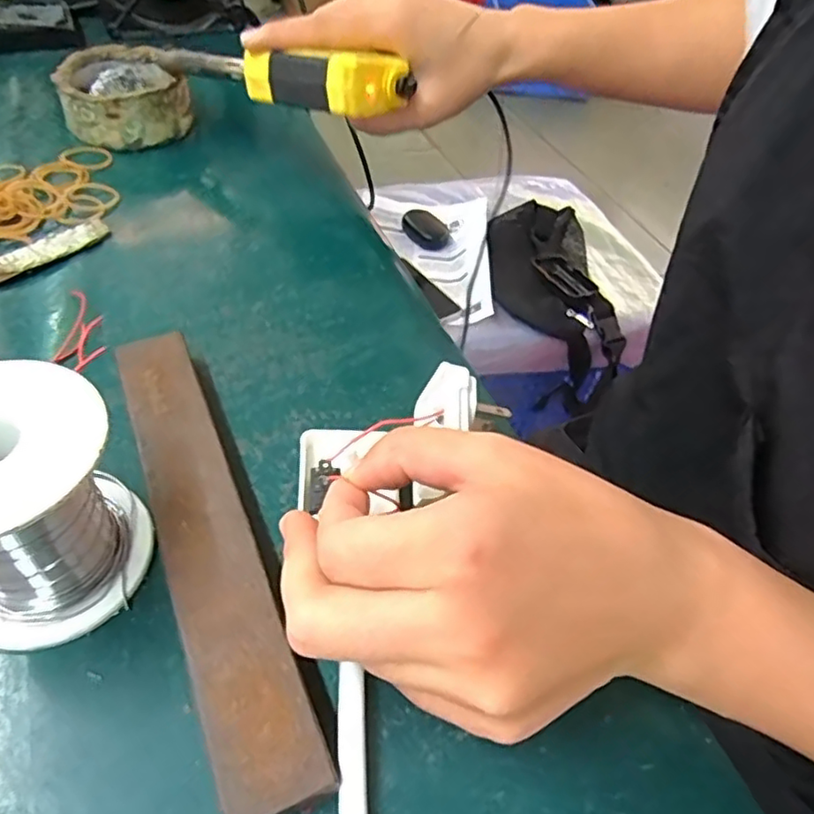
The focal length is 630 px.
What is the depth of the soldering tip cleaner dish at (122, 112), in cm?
42.7
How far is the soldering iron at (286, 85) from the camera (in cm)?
37.0
